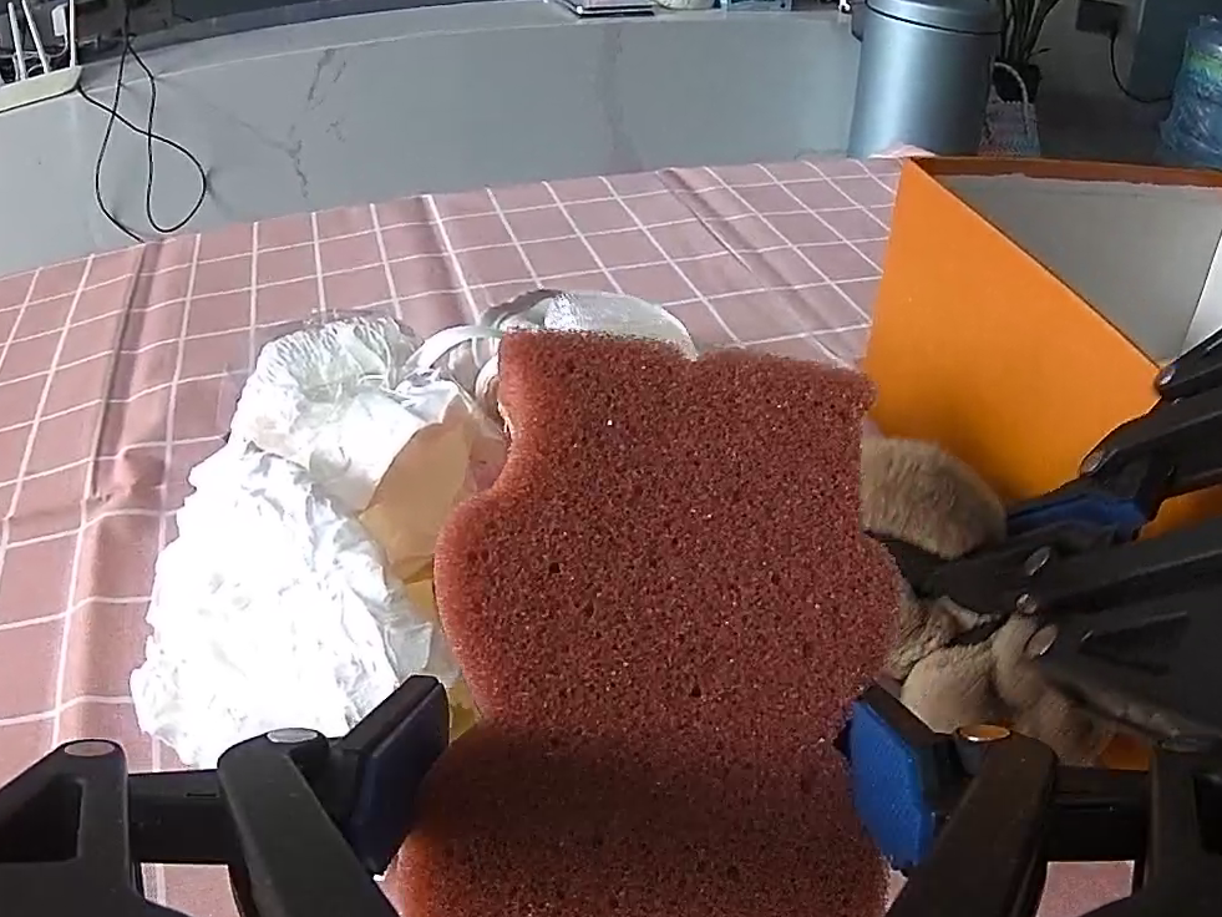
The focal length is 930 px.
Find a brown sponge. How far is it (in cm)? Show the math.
Location: (665, 599)
Opposite edges: (455, 652), (879, 667)
Span in the image = √((879 − 455)² + (667 − 652)²) = 424 px
Physical span ≈ 6.3 cm
Depth = focal length × physical span ÷ span in the image = 930 × 6.3 ÷ 424 = 13.8 cm
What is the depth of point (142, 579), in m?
0.317
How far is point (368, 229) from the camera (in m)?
0.553
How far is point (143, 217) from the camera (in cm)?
140.7
